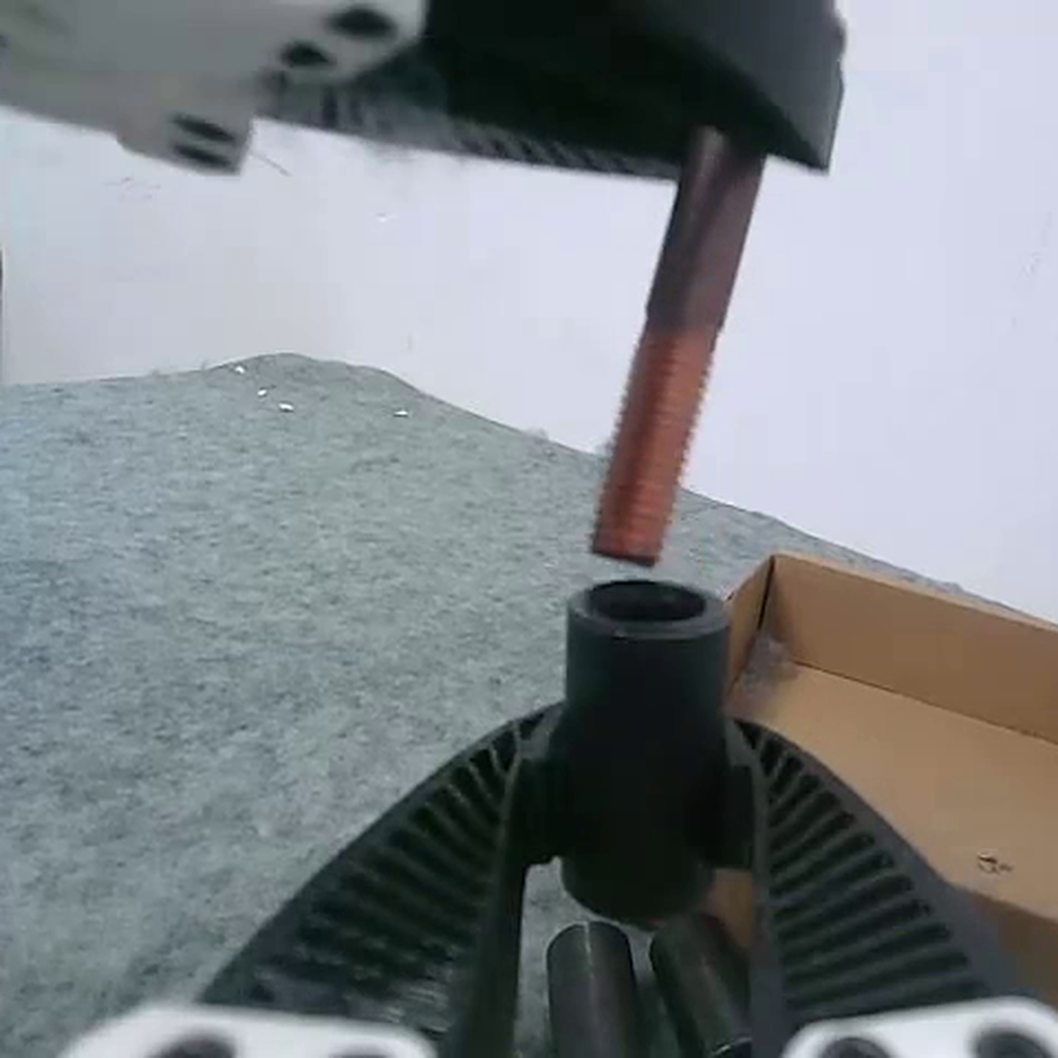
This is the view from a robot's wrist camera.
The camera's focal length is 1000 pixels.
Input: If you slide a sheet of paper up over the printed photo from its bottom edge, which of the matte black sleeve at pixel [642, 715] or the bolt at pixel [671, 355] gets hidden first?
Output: the matte black sleeve
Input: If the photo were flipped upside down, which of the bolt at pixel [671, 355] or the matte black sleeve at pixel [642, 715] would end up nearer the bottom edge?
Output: the bolt
